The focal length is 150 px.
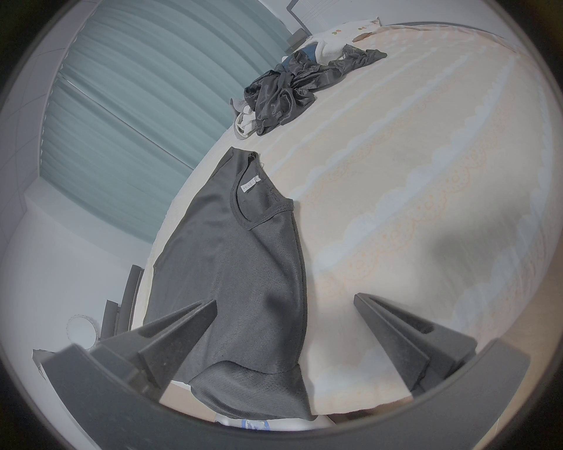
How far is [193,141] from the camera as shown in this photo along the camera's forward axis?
4.267 ft

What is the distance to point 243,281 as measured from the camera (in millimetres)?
142

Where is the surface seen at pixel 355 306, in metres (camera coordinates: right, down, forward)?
(0.042, 0.047, 0.075)

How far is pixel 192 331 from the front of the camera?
6.1 centimetres

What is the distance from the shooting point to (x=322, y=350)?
0.07 meters

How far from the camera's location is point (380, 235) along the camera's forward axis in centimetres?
8.4

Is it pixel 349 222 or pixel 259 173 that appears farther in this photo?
pixel 259 173

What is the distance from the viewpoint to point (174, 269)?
0.31 metres

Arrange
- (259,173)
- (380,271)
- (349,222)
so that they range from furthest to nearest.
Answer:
(259,173)
(349,222)
(380,271)

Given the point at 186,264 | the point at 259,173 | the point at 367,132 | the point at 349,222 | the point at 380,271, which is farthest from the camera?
the point at 186,264

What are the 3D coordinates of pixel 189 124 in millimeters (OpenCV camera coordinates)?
(-904, -979, 1177)

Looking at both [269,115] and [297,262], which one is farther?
[269,115]

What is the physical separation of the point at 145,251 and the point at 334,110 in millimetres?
2881

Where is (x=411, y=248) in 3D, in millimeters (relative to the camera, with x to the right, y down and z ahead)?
(73, 14, 69)

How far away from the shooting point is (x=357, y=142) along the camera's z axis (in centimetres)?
12.9

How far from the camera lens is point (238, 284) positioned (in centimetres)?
14.5

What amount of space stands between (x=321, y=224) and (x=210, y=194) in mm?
292

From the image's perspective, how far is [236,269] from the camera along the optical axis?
0.16 meters

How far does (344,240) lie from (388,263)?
3.3cm

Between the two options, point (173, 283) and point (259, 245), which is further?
point (173, 283)

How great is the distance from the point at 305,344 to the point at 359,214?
96 millimetres

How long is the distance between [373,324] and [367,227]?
0.191 feet
